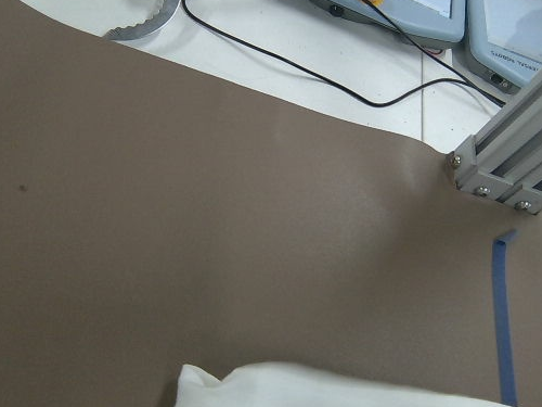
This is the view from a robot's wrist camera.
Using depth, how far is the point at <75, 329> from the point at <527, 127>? roughly 26.3 cm
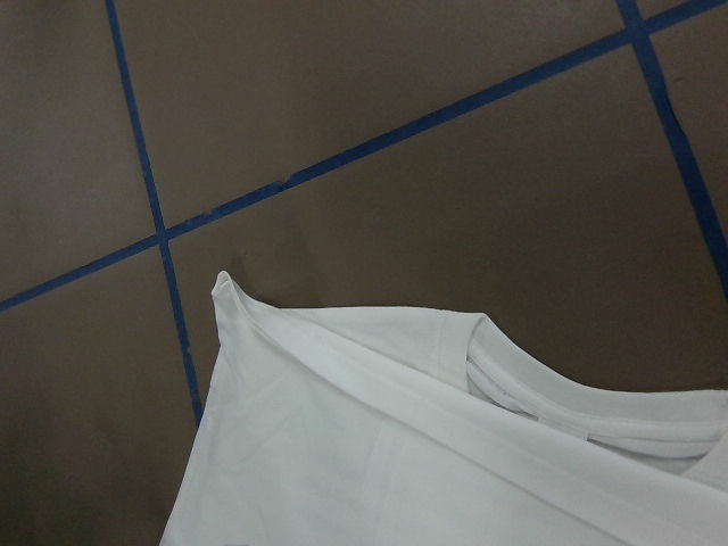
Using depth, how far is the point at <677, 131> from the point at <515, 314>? roughly 14.5 cm
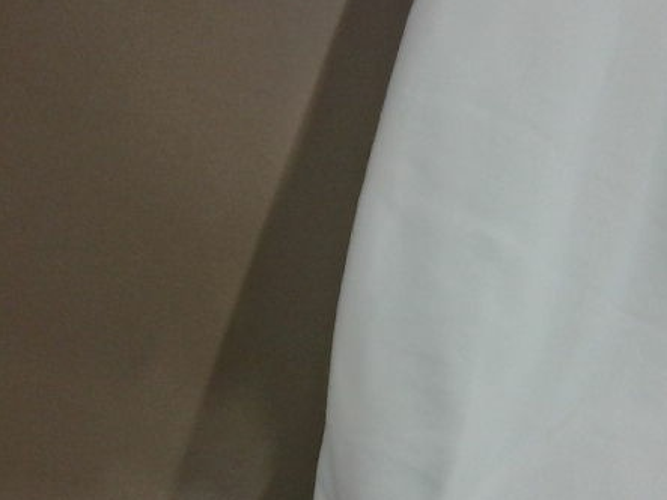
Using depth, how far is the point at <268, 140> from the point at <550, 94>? roughly 7.6 cm
